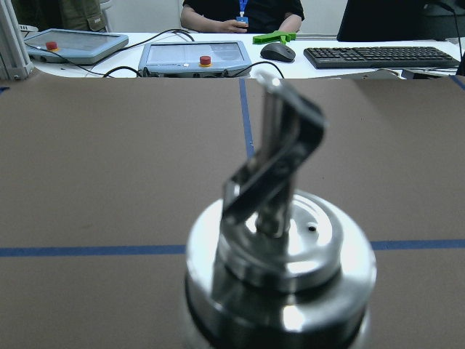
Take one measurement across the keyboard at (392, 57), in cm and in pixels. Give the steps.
Real size ≈ 44.3 cm
Edge pixels: (306, 57), (451, 57)
Size in pixels = 451 - 306 = 145 px
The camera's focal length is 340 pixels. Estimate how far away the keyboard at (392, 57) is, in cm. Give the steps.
Depth = focal length × real size / size in pixels = 340 × 44.3 / 145 = 103.9 cm
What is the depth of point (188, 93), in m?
0.565
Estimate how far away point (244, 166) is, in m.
0.144
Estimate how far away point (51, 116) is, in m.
0.488
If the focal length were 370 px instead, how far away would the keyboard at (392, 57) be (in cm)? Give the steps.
Depth = focal length × real size / size in pixels = 370 × 44.3 / 145 = 113.0 cm
